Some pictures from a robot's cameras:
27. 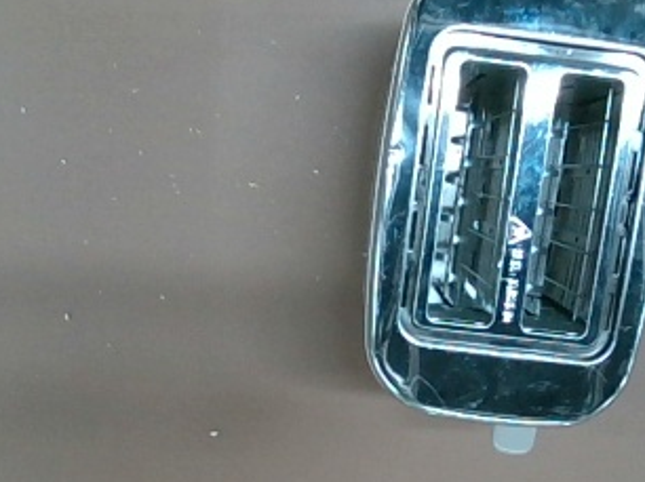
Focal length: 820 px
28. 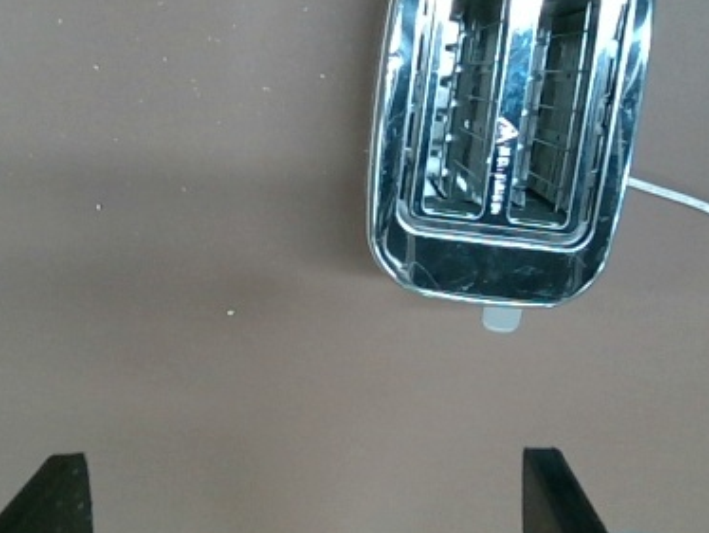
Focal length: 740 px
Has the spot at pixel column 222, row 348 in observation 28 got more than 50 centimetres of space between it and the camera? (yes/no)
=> Yes
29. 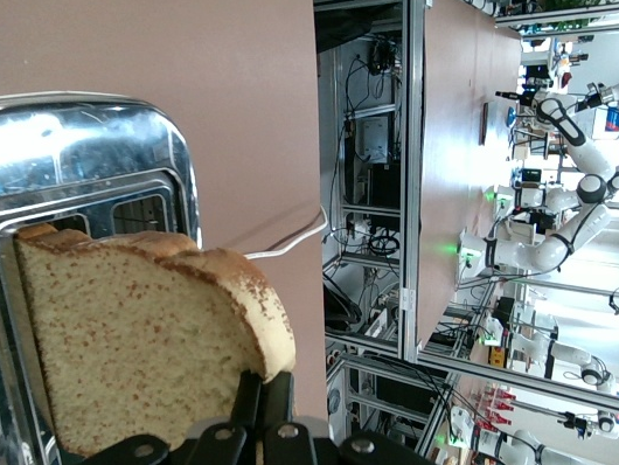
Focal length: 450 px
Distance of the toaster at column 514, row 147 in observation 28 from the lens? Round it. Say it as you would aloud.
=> Forty-three centimetres
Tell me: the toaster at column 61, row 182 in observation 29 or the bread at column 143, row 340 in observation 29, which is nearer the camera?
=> The bread
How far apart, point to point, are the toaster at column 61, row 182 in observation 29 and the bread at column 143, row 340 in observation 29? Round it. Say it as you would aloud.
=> Nine centimetres
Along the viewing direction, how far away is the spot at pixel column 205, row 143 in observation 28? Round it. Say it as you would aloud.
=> Sixty centimetres
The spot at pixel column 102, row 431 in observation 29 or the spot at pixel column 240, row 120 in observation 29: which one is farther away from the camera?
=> The spot at pixel column 240, row 120 in observation 29
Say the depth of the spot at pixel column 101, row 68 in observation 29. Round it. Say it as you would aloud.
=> Forty-one centimetres
